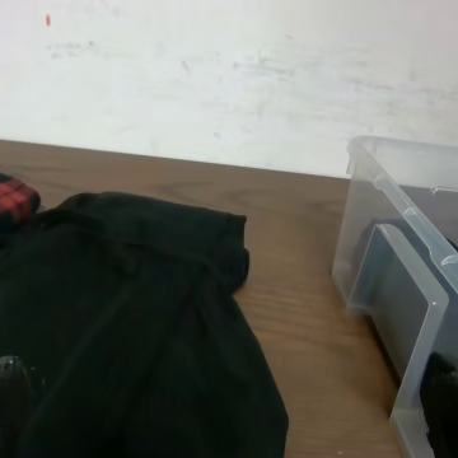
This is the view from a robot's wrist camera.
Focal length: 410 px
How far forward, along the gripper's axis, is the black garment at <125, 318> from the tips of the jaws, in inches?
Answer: About 5.3in.
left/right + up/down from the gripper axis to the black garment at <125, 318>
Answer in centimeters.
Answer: 5.5cm left, 8.9cm down.
